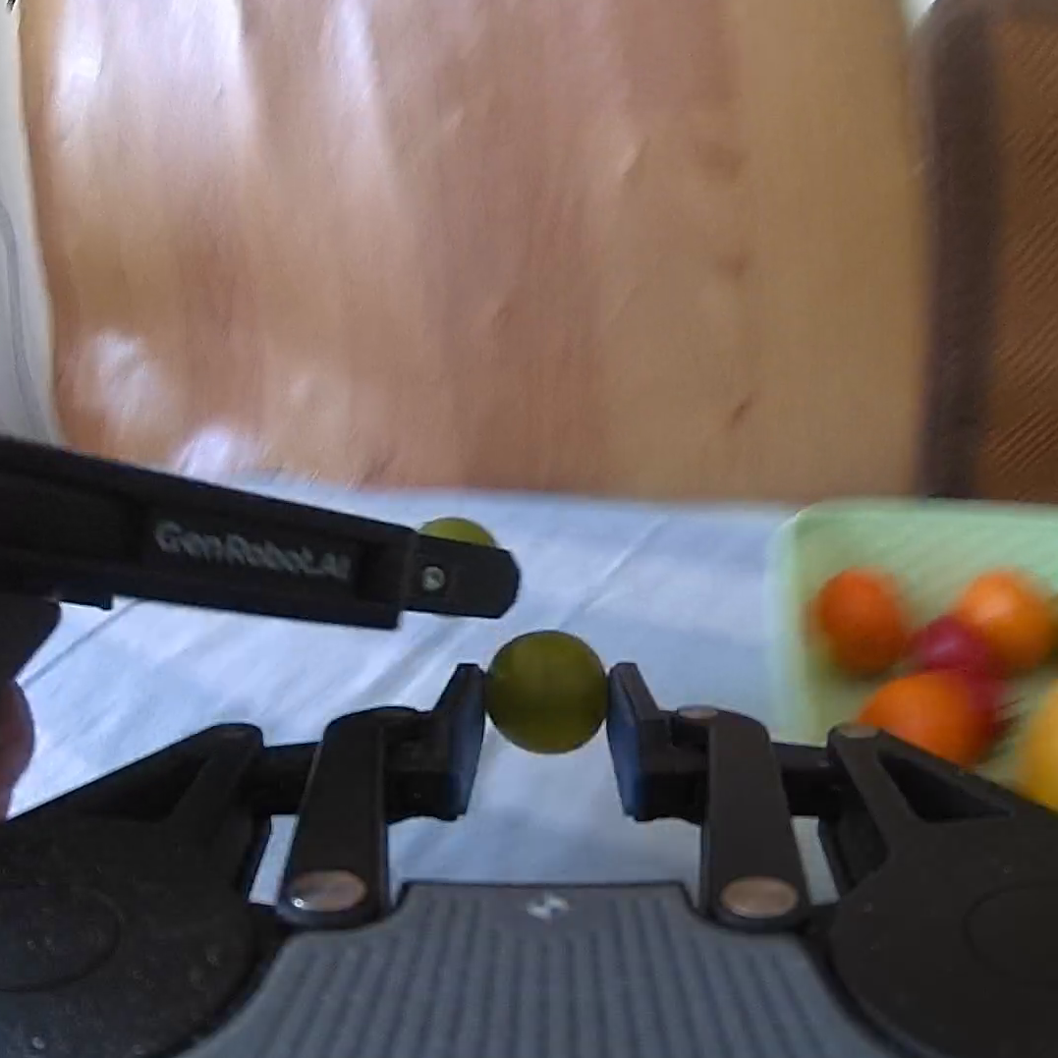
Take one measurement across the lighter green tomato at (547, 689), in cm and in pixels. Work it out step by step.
True size ≈ 2.3 cm
Edge pixels: (547, 631), (547, 754)
Size in the image = 754 - 631 = 123 px
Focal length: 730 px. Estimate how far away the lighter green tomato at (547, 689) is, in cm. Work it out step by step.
Distance = focal length · true size / size in the image = 730 · 2.3 / 123 = 13.7 cm
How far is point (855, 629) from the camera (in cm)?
23.0
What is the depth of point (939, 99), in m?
0.26
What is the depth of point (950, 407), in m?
0.33
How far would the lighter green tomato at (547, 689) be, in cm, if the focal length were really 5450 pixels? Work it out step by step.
Distance = focal length · true size / size in the image = 5450 · 2.3 / 123 = 101.9 cm
